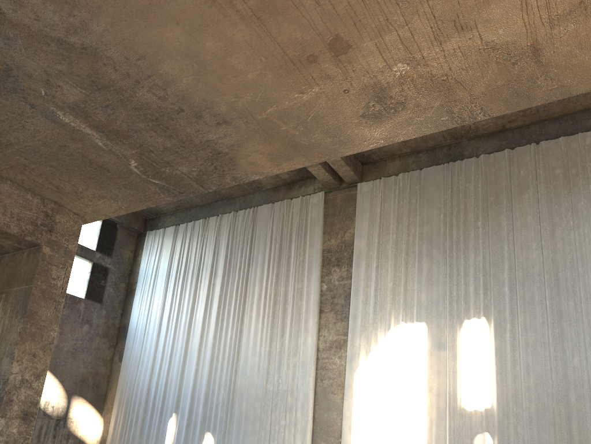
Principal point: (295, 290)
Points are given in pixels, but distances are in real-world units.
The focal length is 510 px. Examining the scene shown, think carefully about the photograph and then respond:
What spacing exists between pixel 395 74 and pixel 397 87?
0.45ft

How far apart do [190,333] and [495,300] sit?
9.36m

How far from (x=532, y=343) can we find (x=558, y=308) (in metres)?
0.92

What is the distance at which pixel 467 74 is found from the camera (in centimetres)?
373

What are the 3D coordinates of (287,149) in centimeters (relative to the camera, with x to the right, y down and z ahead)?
(-7, -134, 483)

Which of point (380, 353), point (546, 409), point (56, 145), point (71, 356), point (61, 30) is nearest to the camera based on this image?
point (61, 30)

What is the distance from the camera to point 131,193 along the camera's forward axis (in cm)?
597

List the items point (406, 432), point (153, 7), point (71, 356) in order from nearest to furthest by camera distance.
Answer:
point (153, 7) → point (406, 432) → point (71, 356)

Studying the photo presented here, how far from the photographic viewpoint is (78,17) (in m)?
3.53

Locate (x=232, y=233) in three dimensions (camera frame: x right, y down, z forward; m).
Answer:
(-2.07, -1.88, 16.64)

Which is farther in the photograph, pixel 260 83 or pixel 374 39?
pixel 260 83

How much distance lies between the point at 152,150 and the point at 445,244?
9.11 meters

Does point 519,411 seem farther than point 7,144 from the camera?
Yes

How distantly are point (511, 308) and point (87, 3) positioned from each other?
10.2 metres

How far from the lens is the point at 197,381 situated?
15563mm

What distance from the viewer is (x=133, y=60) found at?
3.88 metres

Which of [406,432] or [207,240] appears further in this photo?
[207,240]

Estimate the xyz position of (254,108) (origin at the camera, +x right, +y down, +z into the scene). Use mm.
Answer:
(-350, -1543, 4300)

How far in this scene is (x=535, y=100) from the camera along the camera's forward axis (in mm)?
3918

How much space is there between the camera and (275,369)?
46.0ft

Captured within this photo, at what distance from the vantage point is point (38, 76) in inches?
164

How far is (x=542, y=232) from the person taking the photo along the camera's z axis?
11331mm

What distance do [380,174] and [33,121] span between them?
36.0 feet
